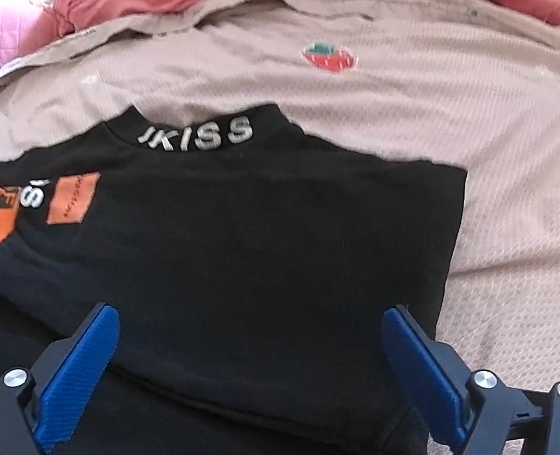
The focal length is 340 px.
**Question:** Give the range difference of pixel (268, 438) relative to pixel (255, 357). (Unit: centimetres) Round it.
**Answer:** Around -2 centimeters, I think.

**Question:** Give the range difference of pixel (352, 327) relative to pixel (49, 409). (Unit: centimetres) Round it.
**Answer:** Around 9 centimeters, I think.

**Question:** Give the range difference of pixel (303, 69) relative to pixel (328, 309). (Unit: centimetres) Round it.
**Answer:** Around 14 centimeters, I think.

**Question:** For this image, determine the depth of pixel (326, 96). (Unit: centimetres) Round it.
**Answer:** The depth is 27 centimeters.

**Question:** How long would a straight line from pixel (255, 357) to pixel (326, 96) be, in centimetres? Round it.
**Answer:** Somewhere around 22 centimeters.

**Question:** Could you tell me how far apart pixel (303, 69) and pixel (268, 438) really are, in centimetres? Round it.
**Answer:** approx 30 centimeters

